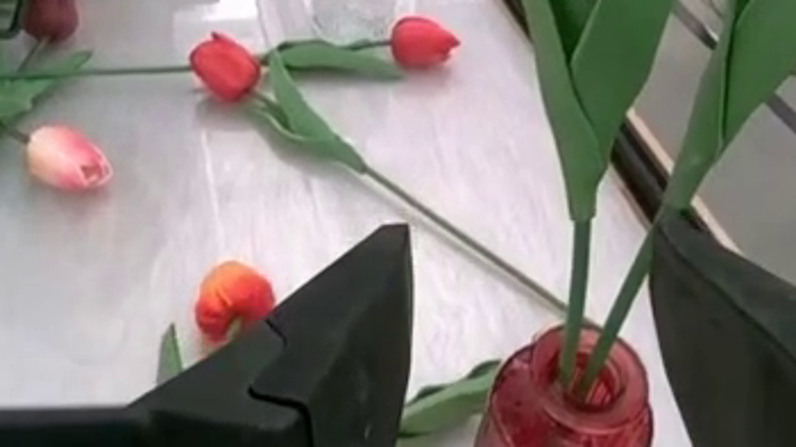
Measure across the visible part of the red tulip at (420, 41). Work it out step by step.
Physical size ≈ 5.0 cm
Endpoints: (391, 41), (459, 41)
Apparent size = 459 - 391 = 68 px
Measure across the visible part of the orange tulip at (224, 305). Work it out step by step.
Physical size ≈ 3.6 cm
Endpoints: (201, 330), (258, 272)
Apparent size = sqrt((258 - 201)^2 + (330 - 272)^2) = 81 px
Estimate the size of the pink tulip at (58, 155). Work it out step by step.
Physical size ≈ 4.7 cm
Endpoints: (28, 138), (105, 182)
Apparent size = sqrt((105 - 28)^2 + (182 - 138)^2) = 89 px
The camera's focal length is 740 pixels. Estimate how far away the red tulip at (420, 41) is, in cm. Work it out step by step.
Depth = focal length * physical size / apparent size = 740 * 5.0 / 68 = 54.4 cm
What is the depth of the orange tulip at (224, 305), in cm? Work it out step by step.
Depth = focal length * physical size / apparent size = 740 * 3.6 / 81 = 32.9 cm
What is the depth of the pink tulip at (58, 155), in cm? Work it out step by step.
Depth = focal length * physical size / apparent size = 740 * 4.7 / 89 = 39.1 cm
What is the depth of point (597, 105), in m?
0.155
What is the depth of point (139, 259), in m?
0.379
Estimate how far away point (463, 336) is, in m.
0.371
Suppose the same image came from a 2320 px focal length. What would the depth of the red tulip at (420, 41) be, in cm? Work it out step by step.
Depth = focal length * physical size / apparent size = 2320 * 5.0 / 68 = 170.6 cm
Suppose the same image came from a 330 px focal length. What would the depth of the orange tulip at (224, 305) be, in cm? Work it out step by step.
Depth = focal length * physical size / apparent size = 330 * 3.6 / 81 = 14.7 cm
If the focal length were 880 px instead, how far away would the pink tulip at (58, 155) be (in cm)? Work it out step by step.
Depth = focal length * physical size / apparent size = 880 * 4.7 / 89 = 46.5 cm
